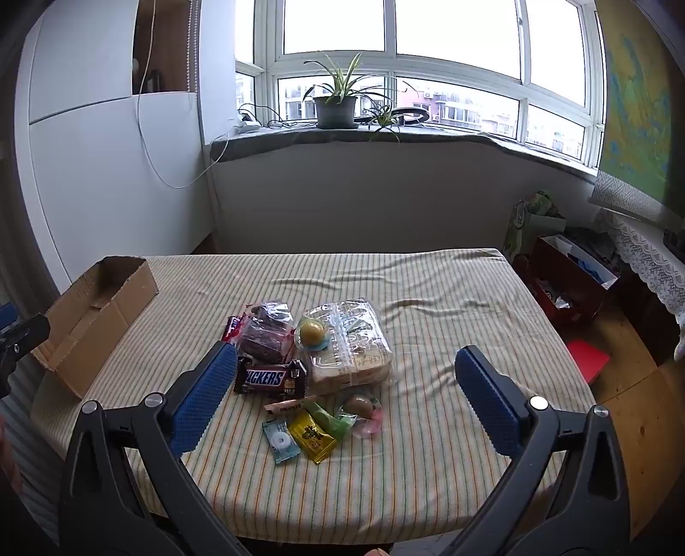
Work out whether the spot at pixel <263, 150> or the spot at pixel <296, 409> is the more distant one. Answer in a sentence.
From the camera's viewpoint, the farther of the spot at pixel <263, 150> and the spot at pixel <296, 409> is the spot at pixel <263, 150>.

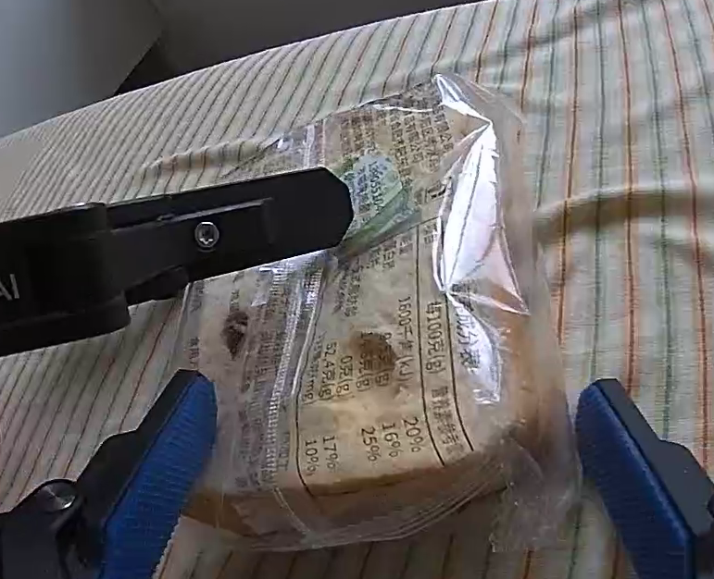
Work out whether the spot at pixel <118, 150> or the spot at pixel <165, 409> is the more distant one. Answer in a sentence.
From the camera's viewpoint, the farther of the spot at pixel <118, 150> and the spot at pixel <165, 409> is the spot at pixel <118, 150>.

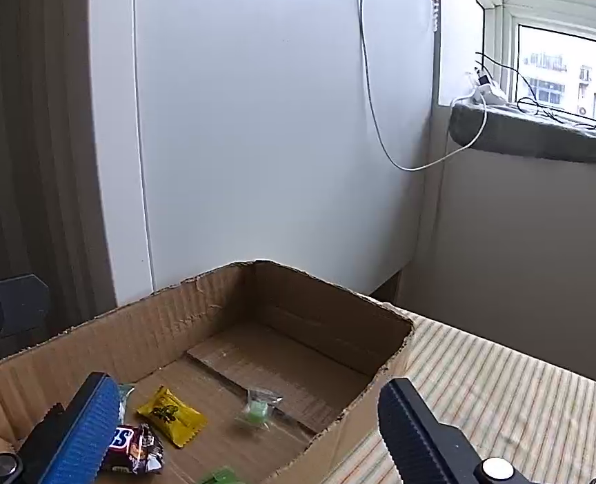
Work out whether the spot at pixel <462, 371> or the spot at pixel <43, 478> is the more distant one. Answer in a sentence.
From the camera's viewpoint, the farther of the spot at pixel <462, 371> and the spot at pixel <43, 478> is the spot at pixel <462, 371>.

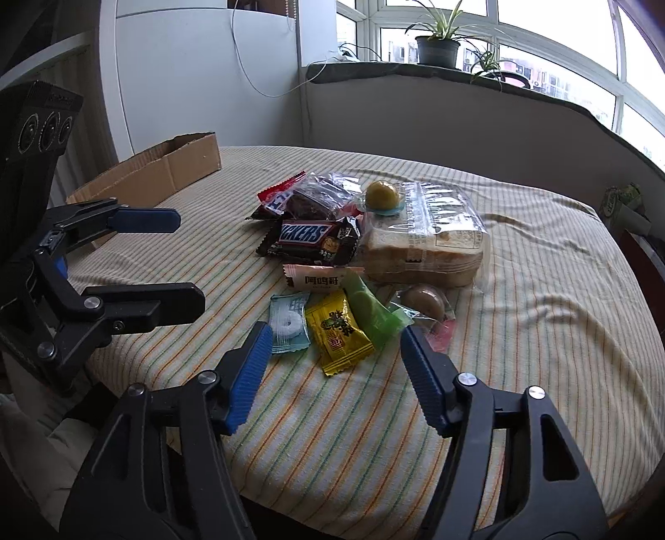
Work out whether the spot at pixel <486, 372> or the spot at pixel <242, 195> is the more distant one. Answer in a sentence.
From the camera's viewpoint, the farther of the spot at pixel <486, 372> and the spot at pixel <242, 195> is the spot at pixel <242, 195>.

